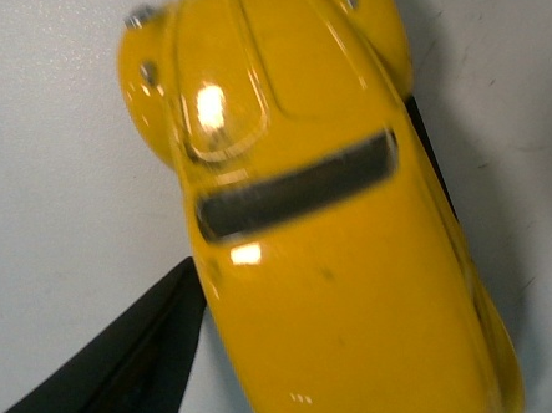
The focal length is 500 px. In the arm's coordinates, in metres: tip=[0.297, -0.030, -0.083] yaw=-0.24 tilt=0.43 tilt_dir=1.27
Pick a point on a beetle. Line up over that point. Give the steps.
Beetle: at (312, 223)
Where the gripper would land: (377, 265)
Offset right in the image ≈ -0.013 m
Offset up in the image ≈ 0.014 m
Image right, in the arm's axes = (cos(yaw), sin(yaw)) = (cos(-0.24), sin(-0.24)) = (0.971, -0.238)
Image up, in the arm's axes = (-sin(yaw), cos(yaw)) = (0.238, 0.971)
Move = offset right × image right + offset up × image up = -0.013 × (0.971, -0.238) + 0.014 × (0.238, 0.971) = (-0.009, 0.017) m
Goal = tip + move = (0.297, -0.030) + (-0.009, 0.017) = (0.288, -0.013) m
Length of the move = √((-0.009)² + 0.017²) = 0.019 m
Already lined up (within 0.02 m)? 0.019 < 0.02, so yes
